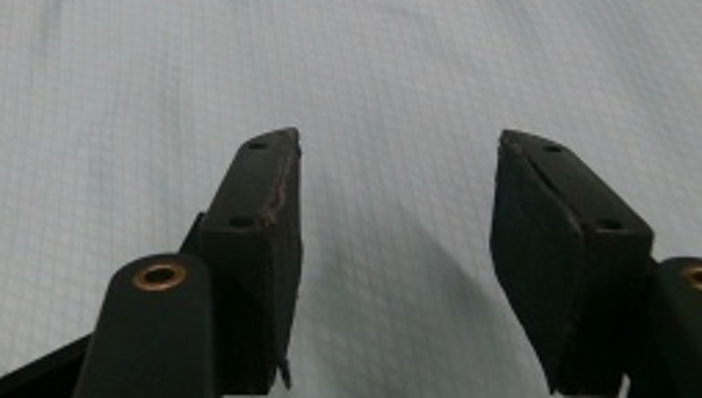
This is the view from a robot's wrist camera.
Depth-wise, of the spot at pixel (x=330, y=388) and the spot at pixel (x=432, y=106), the nearer is the spot at pixel (x=330, y=388).
Given the spot at pixel (x=473, y=73) and the spot at pixel (x=556, y=197), the farther one from the lens is the spot at pixel (x=473, y=73).
The spot at pixel (x=468, y=59) has a depth from the camera of 0.146 metres.
The spot at pixel (x=504, y=45) sits 0.148 metres from the camera.
From the lens, the spot at pixel (x=308, y=158) is about 0.133 metres away.
In the real scene, the spot at pixel (x=330, y=388) and the spot at pixel (x=504, y=45) are separated by 0.092 metres, point to point.
